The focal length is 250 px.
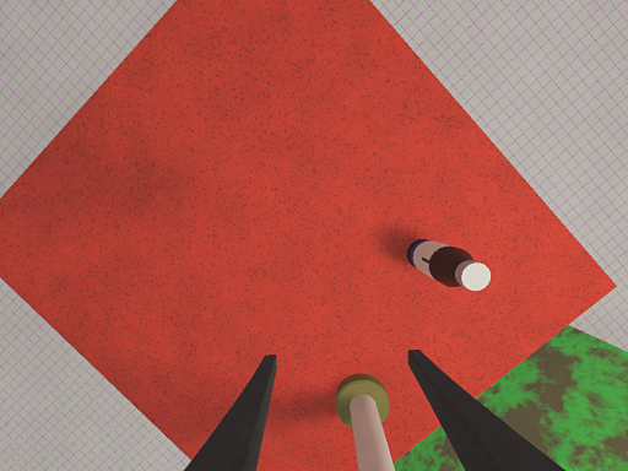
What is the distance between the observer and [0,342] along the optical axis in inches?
48.36

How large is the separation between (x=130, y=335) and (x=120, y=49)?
1289 millimetres

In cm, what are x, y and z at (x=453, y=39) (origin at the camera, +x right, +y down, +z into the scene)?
(58.3, -81.9, 103.3)

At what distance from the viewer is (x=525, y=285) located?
0.40 meters

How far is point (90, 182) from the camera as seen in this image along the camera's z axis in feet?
1.32

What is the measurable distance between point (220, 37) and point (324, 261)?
38.1 centimetres

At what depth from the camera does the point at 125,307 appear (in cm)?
42.2

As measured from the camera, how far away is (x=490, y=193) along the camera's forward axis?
0.39m

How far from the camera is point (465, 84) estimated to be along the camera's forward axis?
1.05 meters

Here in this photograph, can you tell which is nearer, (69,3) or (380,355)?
(380,355)

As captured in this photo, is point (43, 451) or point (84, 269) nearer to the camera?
point (84, 269)

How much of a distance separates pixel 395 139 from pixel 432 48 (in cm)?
98.8

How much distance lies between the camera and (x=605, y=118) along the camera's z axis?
1.05 meters

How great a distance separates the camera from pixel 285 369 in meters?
0.42

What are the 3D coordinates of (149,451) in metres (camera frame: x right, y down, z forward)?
(-0.846, 1.110, 1.265)

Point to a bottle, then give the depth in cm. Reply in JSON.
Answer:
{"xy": [448, 265], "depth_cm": 28.5}

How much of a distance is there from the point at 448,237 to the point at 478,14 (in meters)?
1.21
